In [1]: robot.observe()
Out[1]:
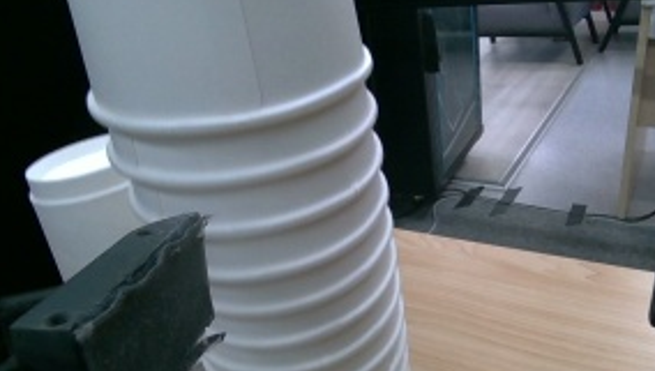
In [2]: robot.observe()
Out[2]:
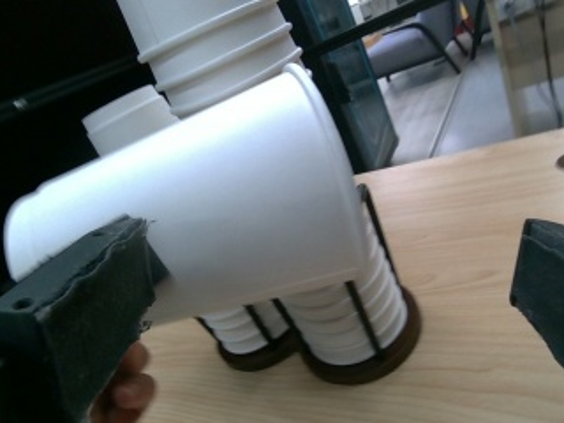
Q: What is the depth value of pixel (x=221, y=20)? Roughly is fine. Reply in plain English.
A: From the viewpoint of this photo, pixel (x=221, y=20) is 0.2 m away.
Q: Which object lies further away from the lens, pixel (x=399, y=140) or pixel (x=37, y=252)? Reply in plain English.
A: Seen from the camera, of pixel (x=399, y=140) and pixel (x=37, y=252) the further one is pixel (x=399, y=140).
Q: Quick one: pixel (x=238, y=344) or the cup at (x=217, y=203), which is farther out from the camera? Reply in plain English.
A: Between the cup at (x=217, y=203) and pixel (x=238, y=344), the one lying at greater depth is pixel (x=238, y=344).
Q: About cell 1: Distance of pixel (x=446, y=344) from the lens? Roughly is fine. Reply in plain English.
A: The camera sees pixel (x=446, y=344) at a depth of 0.4 m.
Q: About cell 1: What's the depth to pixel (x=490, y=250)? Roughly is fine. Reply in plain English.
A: The image puts pixel (x=490, y=250) at a depth of 0.5 m.
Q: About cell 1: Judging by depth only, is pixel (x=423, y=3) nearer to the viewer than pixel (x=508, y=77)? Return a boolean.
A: true
